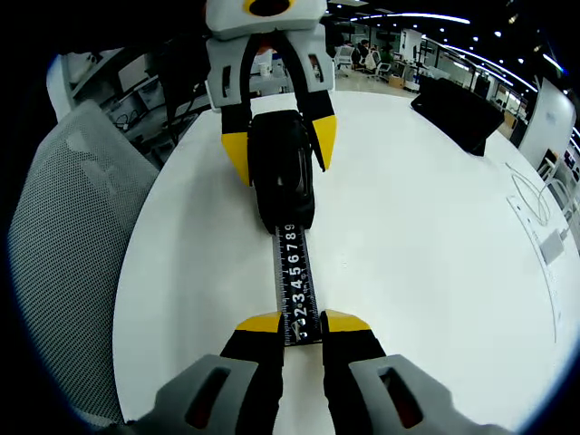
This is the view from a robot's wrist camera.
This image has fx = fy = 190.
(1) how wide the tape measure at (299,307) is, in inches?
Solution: about 0.9 inches
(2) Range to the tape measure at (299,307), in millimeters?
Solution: about 118 millimeters
